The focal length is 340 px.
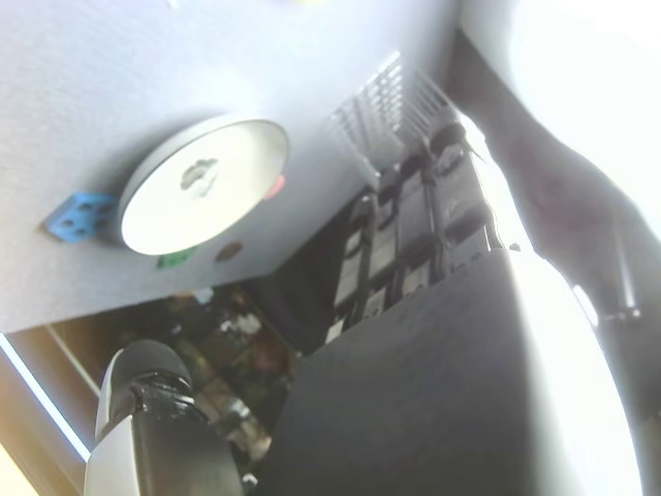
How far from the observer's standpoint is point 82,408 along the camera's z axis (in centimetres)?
51.7

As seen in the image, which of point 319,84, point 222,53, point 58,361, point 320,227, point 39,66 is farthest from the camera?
point 320,227

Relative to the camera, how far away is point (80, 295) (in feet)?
1.176

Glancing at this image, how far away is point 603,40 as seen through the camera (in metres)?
0.383

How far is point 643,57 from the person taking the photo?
1.209 ft

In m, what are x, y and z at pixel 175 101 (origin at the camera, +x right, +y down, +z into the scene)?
(-0.131, -0.119, 0.248)

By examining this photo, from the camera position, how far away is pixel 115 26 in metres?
0.178

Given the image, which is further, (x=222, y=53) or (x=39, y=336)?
(x=39, y=336)

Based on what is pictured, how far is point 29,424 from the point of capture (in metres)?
0.441

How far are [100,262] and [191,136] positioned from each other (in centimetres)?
18.9

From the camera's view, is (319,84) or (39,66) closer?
(39,66)

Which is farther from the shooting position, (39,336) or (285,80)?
(39,336)

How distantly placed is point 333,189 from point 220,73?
0.463 metres

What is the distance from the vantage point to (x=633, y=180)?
463 millimetres

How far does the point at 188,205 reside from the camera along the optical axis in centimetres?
34.8

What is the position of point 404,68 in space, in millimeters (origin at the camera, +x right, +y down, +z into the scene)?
(72, -276, 480)

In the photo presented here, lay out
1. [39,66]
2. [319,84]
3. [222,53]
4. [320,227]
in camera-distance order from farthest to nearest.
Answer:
[320,227], [319,84], [222,53], [39,66]

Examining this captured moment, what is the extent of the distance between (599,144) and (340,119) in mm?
355

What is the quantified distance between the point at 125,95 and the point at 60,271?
0.621 feet

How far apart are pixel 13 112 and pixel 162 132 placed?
98 millimetres

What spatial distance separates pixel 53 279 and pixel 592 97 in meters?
0.635

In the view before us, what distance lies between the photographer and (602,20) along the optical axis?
36.9 centimetres

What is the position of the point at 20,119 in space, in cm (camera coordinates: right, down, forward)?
(-18.1, -7.9, 17.9)
